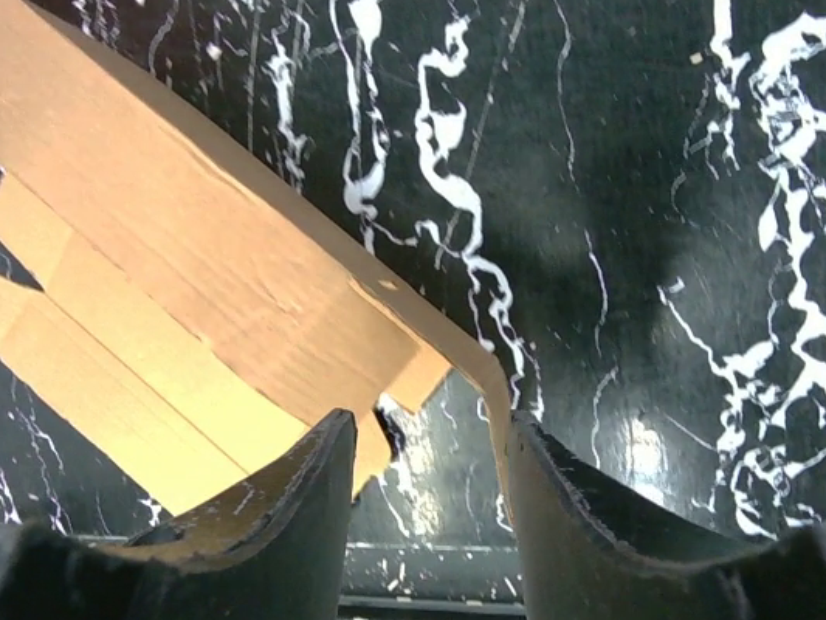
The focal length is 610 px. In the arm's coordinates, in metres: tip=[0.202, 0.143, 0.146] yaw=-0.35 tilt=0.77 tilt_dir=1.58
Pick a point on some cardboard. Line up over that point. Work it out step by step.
Cardboard: pixel (163, 203)
Where the gripper would land: (489, 382)
Offset right in the picture: about -0.107 m
Offset up in the picture: about 0.060 m
Picture right, in the arm's axes = (cos(yaw), sin(yaw)) = (cos(-0.35), sin(-0.35)) = (0.939, -0.343)
Picture up, in the arm's axes = (-sin(yaw), cos(yaw)) = (0.343, 0.939)
Move = offset right * picture right + offset up * picture up = -0.107 * (0.939, -0.343) + 0.060 * (0.343, 0.939) = (-0.080, 0.093) m
New position = tip + move = (0.202, 0.143) + (-0.080, 0.093) = (0.122, 0.236) m
Distance to move = sqrt((-0.080)^2 + 0.093^2) = 0.123 m
Lined up already (within 0.02 m)? 0.123 >= 0.02, so no
